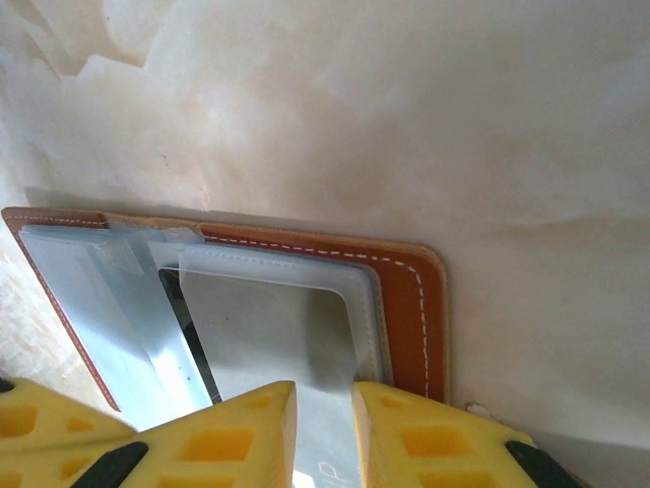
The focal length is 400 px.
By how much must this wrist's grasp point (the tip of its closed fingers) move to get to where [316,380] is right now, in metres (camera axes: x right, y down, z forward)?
(-0.003, -0.003, 0.004)

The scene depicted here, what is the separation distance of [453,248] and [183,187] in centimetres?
6.6

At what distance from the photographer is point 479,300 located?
71 mm

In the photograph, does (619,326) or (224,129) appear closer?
(619,326)

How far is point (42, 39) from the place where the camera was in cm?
9.8

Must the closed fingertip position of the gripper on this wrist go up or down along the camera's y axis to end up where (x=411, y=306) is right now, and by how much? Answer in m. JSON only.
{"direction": "up", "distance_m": 0.024}

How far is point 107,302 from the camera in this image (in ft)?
0.409

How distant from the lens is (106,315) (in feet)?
0.426

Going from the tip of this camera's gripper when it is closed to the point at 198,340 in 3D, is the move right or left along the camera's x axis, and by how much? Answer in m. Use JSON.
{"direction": "left", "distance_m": 0.037}

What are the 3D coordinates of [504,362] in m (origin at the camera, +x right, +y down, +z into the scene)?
(0.034, 0.021, 0.075)

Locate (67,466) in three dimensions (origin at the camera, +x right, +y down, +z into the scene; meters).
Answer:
(-0.054, 0.046, 0.083)

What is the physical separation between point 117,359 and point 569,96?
0.507 ft

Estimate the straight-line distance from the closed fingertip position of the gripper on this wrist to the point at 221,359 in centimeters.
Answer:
3.4

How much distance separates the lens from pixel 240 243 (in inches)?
3.56

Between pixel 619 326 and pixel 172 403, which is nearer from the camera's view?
pixel 619 326

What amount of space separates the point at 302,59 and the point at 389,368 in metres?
0.063

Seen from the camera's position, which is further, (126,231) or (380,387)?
(126,231)

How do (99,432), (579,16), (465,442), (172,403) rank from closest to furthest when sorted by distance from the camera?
1. (579,16)
2. (465,442)
3. (99,432)
4. (172,403)

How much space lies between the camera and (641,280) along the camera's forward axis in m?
0.056

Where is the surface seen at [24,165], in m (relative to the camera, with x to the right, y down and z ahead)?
(-0.104, -0.029, 0.137)

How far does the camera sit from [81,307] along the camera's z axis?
0.447 ft

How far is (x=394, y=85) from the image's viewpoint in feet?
0.198

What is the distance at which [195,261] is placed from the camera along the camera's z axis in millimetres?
96

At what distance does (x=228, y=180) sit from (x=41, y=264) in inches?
3.57

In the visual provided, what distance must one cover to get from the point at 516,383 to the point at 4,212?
0.173m

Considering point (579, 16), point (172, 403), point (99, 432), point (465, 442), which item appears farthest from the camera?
point (172, 403)

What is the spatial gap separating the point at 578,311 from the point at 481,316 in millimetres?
15
